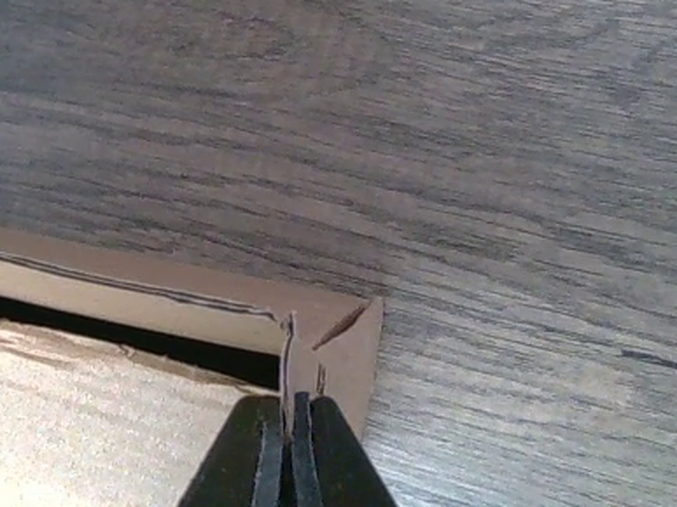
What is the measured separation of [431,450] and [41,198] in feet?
0.513

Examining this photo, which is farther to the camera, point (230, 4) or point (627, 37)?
point (230, 4)

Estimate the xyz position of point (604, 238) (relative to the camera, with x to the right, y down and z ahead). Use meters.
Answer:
(0.077, -0.005, 0.207)

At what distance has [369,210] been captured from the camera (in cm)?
21.8

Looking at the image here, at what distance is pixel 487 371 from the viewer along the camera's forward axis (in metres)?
0.209

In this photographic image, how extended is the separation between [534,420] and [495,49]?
11.3cm

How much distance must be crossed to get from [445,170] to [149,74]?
109 millimetres

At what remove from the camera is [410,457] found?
0.688 ft

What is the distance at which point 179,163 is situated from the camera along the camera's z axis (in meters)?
0.229

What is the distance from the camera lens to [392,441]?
211 millimetres

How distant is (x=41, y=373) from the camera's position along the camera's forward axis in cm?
12.4

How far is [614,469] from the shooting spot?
202mm

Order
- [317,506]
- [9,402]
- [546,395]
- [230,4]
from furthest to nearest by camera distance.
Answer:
[230,4]
[546,395]
[9,402]
[317,506]

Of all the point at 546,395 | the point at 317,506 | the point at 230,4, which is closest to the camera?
the point at 317,506

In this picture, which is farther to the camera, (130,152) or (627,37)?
(130,152)

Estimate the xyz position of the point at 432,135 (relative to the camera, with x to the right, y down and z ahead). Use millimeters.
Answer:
(30, -38, 217)

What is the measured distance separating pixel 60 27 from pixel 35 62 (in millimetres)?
16

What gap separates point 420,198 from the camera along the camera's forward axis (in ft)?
0.709

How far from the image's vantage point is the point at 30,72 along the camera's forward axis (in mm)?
241

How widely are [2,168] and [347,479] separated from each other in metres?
0.216

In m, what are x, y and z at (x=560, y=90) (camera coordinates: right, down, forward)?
(0.068, -0.051, 0.213)

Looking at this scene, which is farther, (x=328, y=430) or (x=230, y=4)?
(x=230, y=4)

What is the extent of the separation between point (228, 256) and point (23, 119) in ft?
0.315
